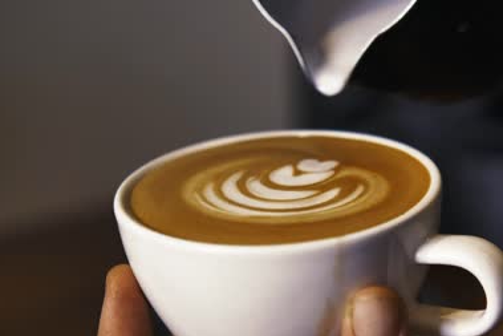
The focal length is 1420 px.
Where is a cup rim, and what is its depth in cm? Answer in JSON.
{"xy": [296, 246], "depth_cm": 40.2}
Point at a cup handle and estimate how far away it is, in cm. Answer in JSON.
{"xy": [482, 271], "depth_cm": 41.9}
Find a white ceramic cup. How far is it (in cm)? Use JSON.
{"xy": [301, 283], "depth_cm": 40.6}
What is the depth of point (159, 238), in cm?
41.4
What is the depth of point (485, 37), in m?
0.480
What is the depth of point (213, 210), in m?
0.446
